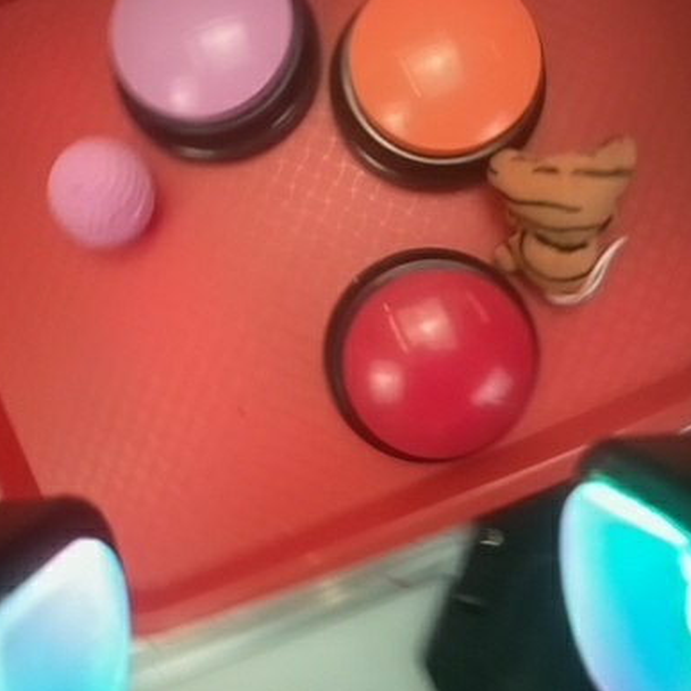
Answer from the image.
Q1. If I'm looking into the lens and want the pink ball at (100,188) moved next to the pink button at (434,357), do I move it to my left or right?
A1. Left.

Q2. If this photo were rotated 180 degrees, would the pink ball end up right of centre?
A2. Yes.

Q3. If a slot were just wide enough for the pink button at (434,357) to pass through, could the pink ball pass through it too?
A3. Yes.

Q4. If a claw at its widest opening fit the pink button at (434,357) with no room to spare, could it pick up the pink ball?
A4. Yes.

